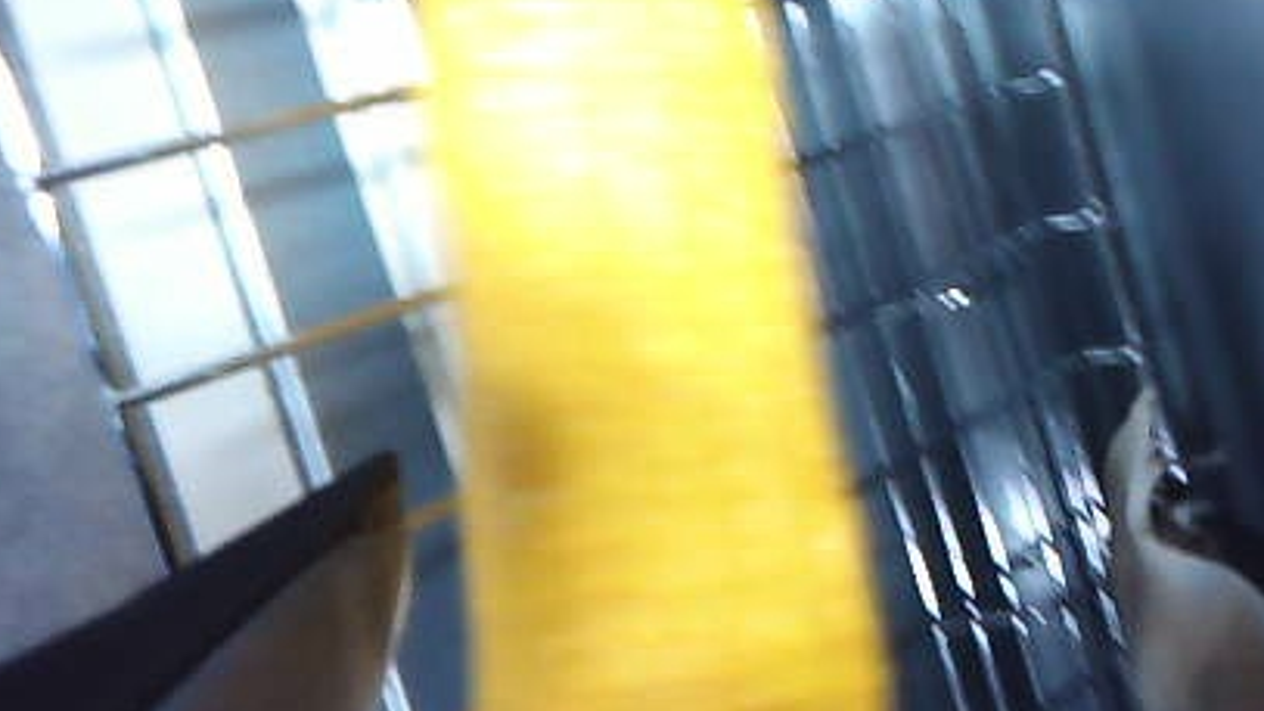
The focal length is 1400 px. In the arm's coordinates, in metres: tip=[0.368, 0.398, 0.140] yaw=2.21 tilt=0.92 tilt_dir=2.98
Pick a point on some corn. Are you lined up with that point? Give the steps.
Corn: pixel (635, 507)
Where the gripper would land if lowered straight down: (768, 492)
Error right in the image ≈ -0.001 m
Error up in the image ≈ -0.002 m
Image right, in the arm's axes = (cos(yaw), sin(yaw)) = (cos(2.21), sin(2.21)) = (-0.597, 0.803)
Image up, in the arm's axes = (-sin(yaw), cos(yaw)) = (-0.803, -0.597)
Move = error right × image right + error up × image up = -0.001 × (-0.597, 0.803) + (-0.002) × (-0.803, -0.597) = (0.002, 0.000) m
Goal = tip + move = (0.368, 0.398) + (0.002, 0.000) = (0.370, 0.398) m
Distance to move = √(0.002² + 0.000²) = 0.002 m
Lined up (within 0.02 m)? 0.002 < 0.02, so yes
